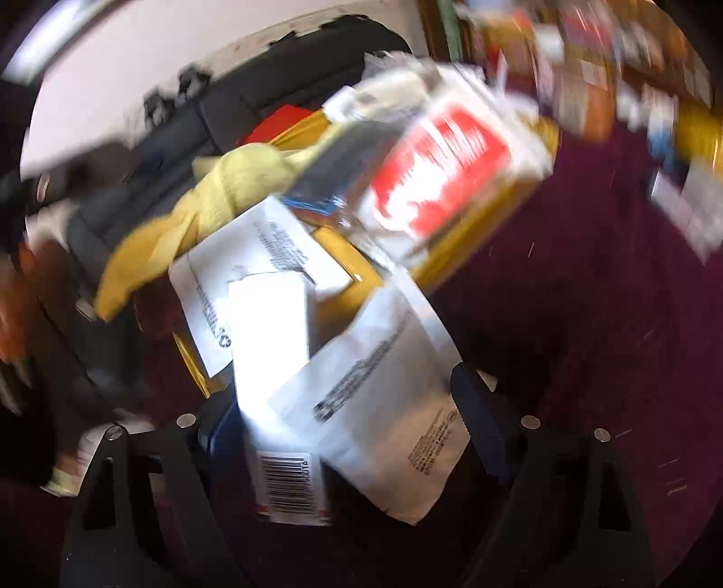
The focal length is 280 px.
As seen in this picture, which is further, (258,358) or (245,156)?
(245,156)

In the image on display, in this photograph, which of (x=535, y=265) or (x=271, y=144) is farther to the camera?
(x=271, y=144)

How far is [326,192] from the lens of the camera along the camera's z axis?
0.388 ft

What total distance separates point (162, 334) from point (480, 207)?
166mm

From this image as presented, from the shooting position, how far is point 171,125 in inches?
28.03

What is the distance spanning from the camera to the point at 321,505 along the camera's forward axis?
7.6 centimetres

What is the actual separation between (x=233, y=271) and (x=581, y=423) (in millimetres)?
176

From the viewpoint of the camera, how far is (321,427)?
0.260 feet

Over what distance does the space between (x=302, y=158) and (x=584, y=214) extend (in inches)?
7.77

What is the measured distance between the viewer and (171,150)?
2.463ft

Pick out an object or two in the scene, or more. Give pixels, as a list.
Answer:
- white pouch (384, 406)

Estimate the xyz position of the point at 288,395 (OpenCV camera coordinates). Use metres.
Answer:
(-0.021, 0.030, 0.078)

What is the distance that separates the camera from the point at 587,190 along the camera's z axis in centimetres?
15.4

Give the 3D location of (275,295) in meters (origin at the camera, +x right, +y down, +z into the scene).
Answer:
(-0.026, 0.000, 0.085)

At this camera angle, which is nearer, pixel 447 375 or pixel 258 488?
pixel 258 488

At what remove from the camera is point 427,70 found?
129mm

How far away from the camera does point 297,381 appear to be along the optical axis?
79 mm

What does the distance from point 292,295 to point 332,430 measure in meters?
0.044
